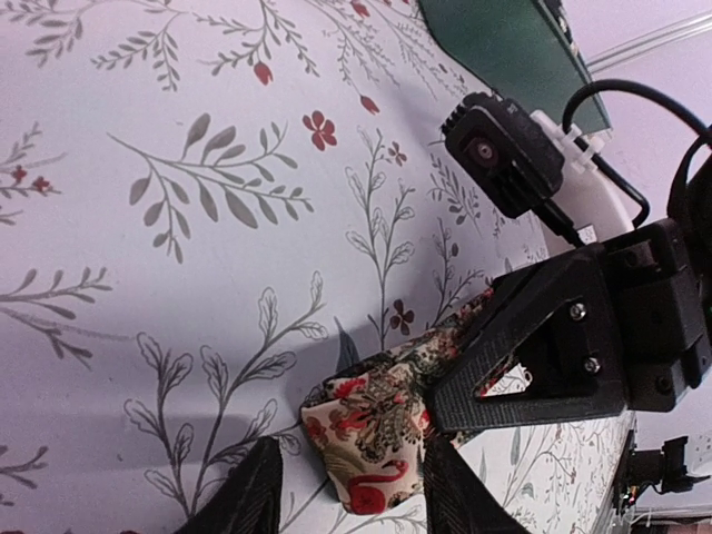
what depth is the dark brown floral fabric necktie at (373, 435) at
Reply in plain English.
Roughly 98 mm.
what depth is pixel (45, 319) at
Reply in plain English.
Roughly 65 mm.
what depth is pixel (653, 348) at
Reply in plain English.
Roughly 109 mm.
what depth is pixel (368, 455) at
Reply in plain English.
Roughly 97 mm.
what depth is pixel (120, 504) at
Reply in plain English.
Roughly 65 mm.
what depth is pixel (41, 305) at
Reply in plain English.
Roughly 65 mm.
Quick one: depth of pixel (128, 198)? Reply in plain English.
About 85 mm from the camera.
